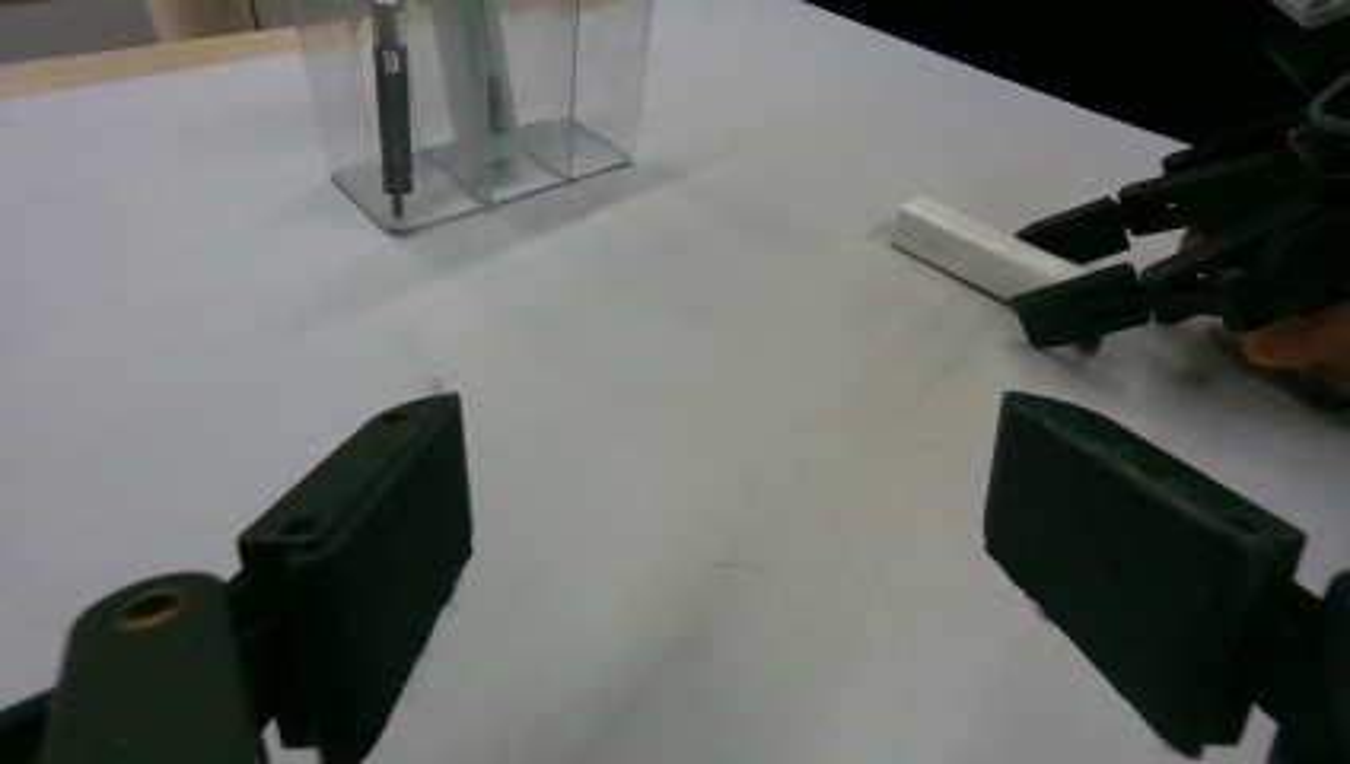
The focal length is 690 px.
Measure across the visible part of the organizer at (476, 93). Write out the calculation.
Real span ~ 13.2 cm
Opposite edges: (319, 116), (638, 116)
Span in pixels = 638 - 319 = 319 px
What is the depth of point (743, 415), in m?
0.22
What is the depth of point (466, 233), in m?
0.28
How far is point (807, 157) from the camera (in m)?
0.37
